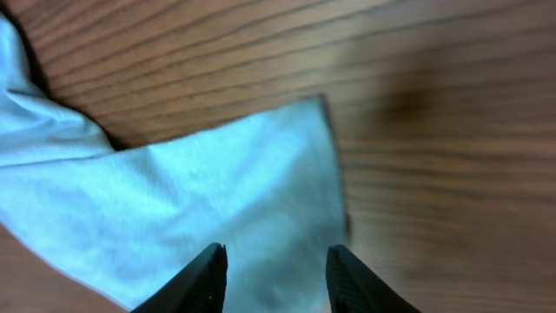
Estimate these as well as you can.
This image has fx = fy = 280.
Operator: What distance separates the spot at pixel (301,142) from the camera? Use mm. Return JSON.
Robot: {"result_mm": 145}
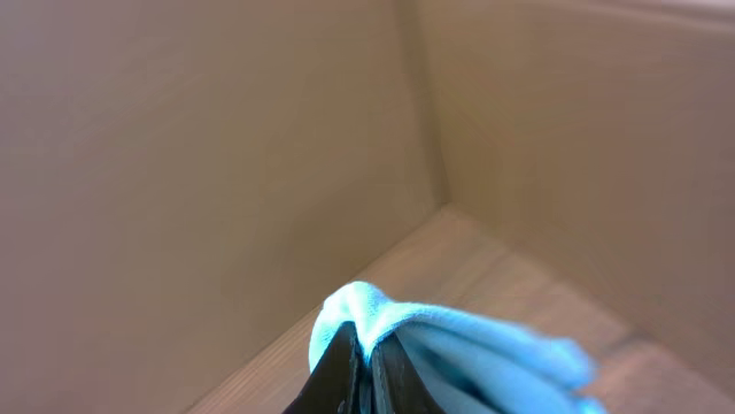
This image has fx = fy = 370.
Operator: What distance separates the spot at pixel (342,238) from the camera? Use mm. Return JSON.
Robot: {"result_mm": 644}
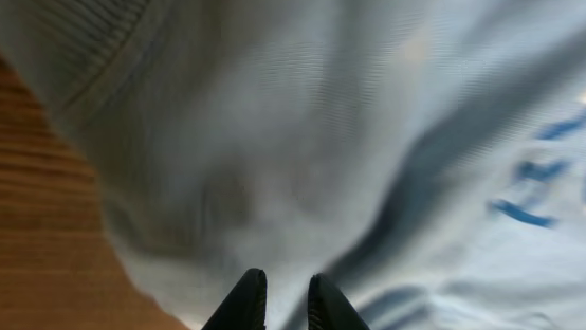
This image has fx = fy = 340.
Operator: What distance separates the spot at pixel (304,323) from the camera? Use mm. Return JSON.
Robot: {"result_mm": 137}
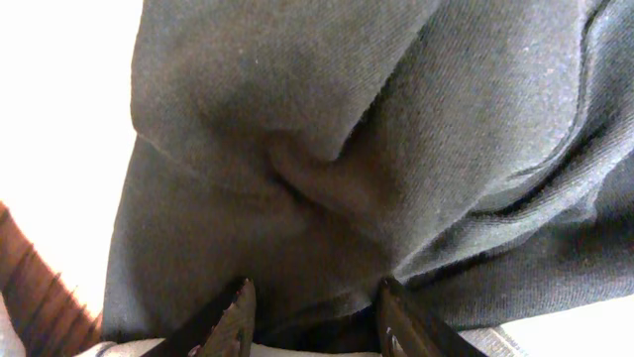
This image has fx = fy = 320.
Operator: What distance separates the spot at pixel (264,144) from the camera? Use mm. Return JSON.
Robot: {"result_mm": 87}
